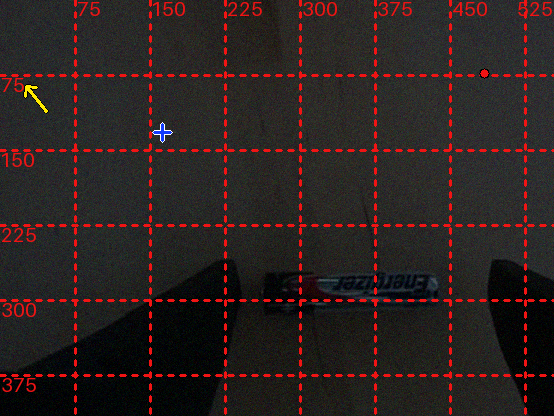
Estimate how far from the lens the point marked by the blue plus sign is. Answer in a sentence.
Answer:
It's about 0.109 m away.
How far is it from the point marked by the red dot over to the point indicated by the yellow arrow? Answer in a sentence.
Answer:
It's about 0.118 m.
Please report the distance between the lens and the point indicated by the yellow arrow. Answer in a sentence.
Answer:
It's roughly 0.109 m from the lens.
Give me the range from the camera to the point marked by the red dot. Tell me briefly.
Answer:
Approximately 0.116 m.
